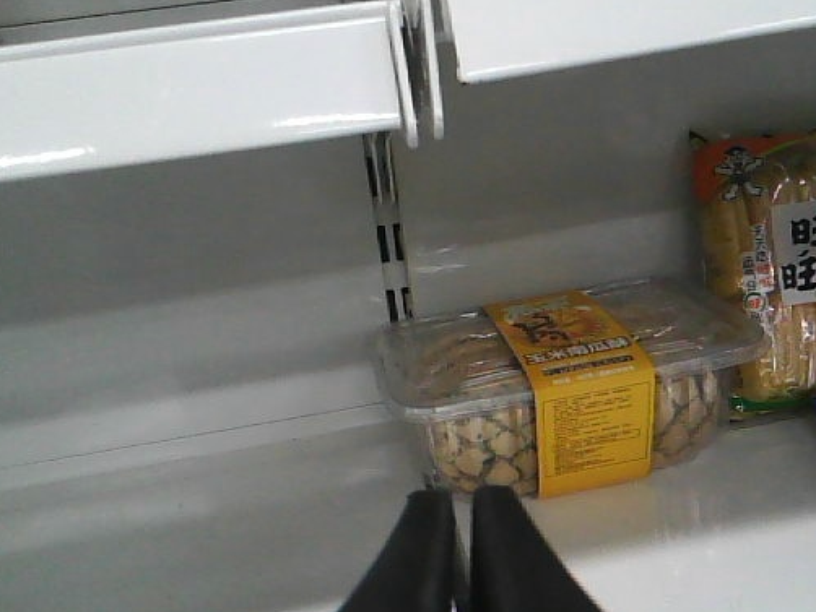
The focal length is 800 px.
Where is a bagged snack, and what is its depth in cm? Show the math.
Position in the image: (784, 228)
Edge pixels: (781, 135), (807, 398)
Apparent size = sqrt((807 - 781)^2 + (398 - 135)^2) = 264 px
Real size ≈ 18.7 cm
Depth = focal length * real size / apparent size = 800 * 18.7 / 264 = 56.7 cm
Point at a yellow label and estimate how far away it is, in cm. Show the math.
Position in the image: (592, 374)
Edge pixels: (535, 399), (650, 366)
Apparent size = sqrt((650 - 535)^2 + (399 - 366)^2) = 120 px
Real size ≈ 7.1 cm
Depth = focal length * real size / apparent size = 800 * 7.1 / 120 = 47.3 cm
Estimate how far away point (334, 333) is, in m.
0.604
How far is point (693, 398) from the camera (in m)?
0.493
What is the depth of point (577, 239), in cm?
60.3
